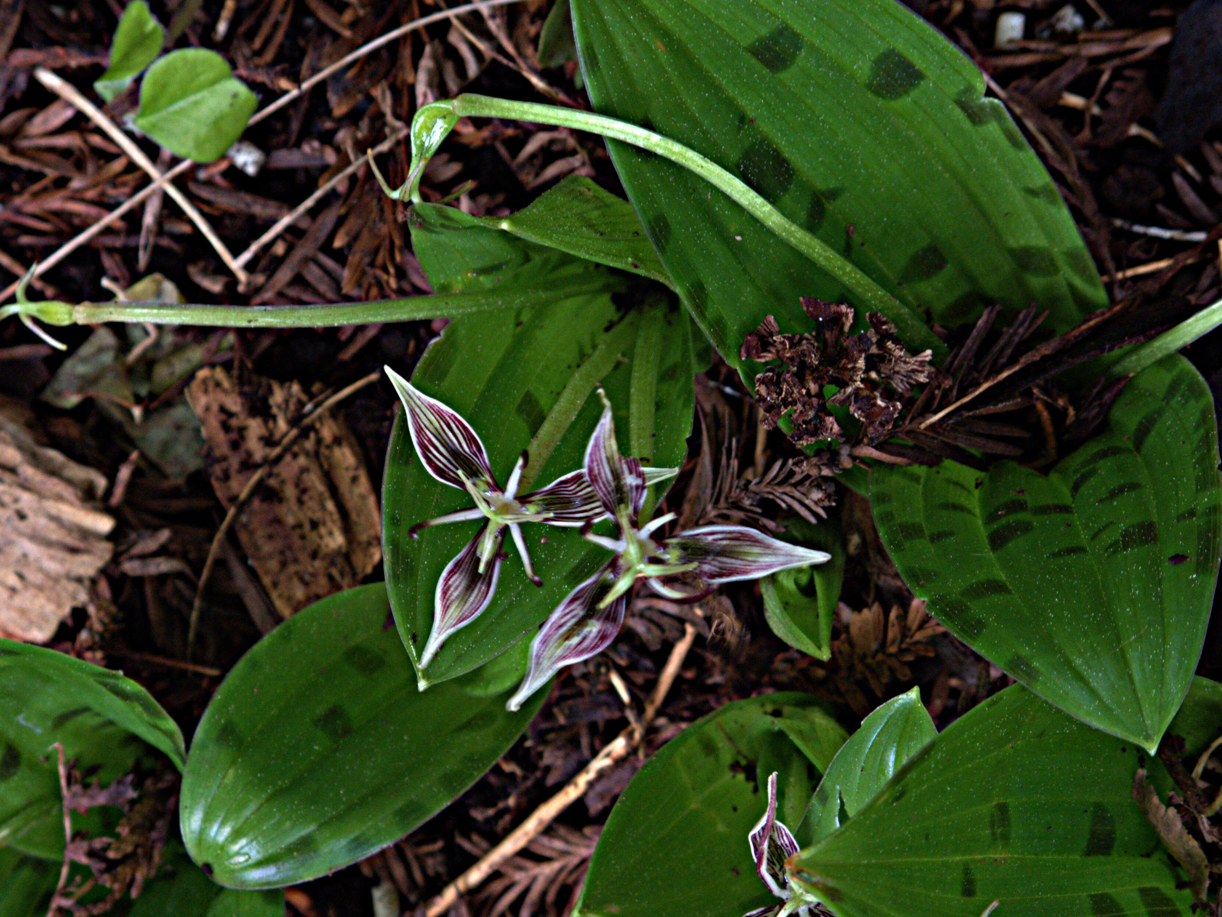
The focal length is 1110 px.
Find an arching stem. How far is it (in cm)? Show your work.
Position in the image: (679, 153)
Edge pixels: (431, 103), (941, 346)
Size in pixels = √((941 - 431)² + (346 - 103)²) = 565 px
Real size ≈ 5.8 cm
Depth = focal length · real size / size in pixels = 1110 · 5.8 / 565 = 11.4 cm
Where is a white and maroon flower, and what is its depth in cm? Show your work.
Position in the image: (644, 560)
Edge pixels: (509, 701), (754, 530)
Size in pixels = √((754 - 509)² + (701 - 530)²) = 299 px
Real size ≈ 3.2 cm
Depth = focal length · real size / size in pixels = 1110 · 3.2 / 299 = 11.9 cm
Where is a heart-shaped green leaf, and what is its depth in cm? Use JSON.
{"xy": [1045, 879], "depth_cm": 11.2}
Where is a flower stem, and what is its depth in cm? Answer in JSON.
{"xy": [283, 311], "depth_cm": 11.6}
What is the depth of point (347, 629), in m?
0.135
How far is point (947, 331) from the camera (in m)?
0.122
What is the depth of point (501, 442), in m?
0.126
